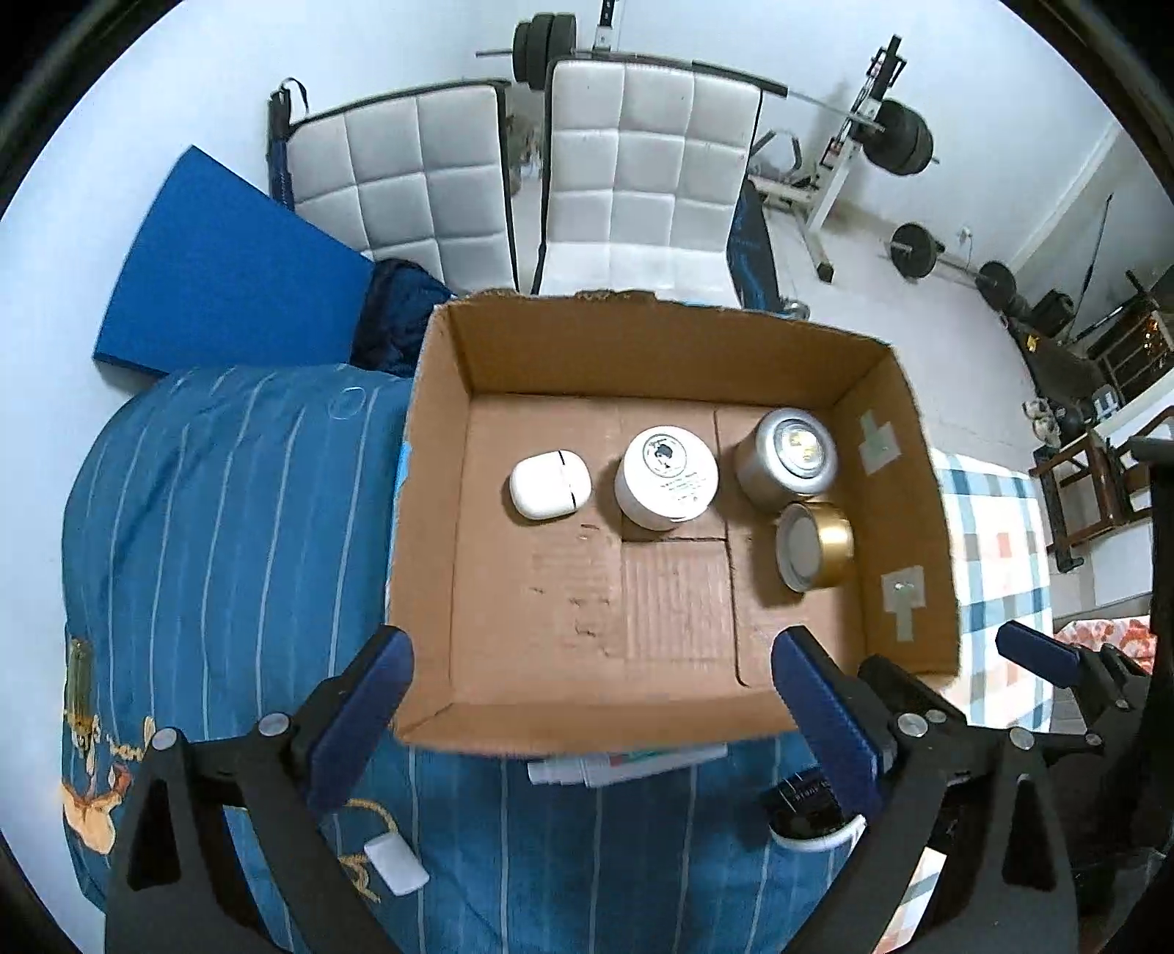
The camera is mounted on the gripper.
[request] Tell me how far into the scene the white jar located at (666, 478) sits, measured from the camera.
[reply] 11.5 inches.
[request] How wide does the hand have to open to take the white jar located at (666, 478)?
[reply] Best guess: 2.6 inches.
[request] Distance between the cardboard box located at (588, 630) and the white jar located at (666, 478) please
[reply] They're about 4.4 inches apart.
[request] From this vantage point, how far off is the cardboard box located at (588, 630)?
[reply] About 11.4 inches from the camera.
